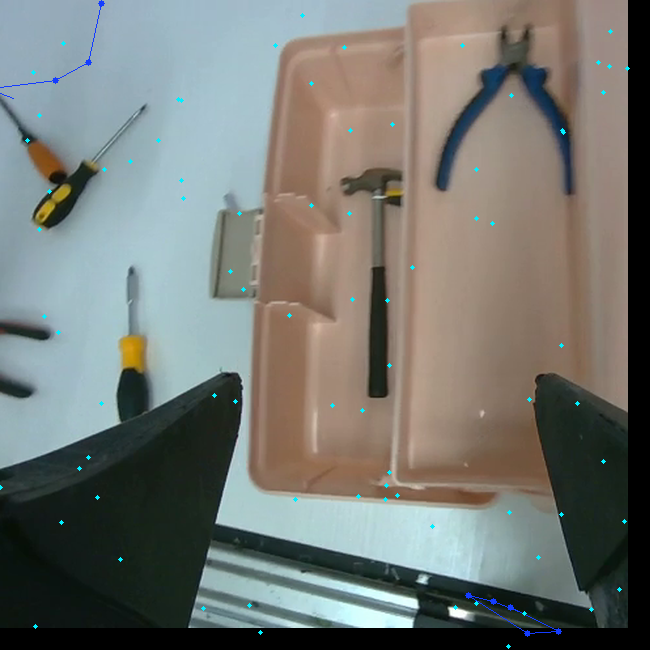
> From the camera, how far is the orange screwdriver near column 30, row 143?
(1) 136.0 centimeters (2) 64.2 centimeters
(2)
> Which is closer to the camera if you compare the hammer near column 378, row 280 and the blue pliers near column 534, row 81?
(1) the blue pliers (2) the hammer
(1)
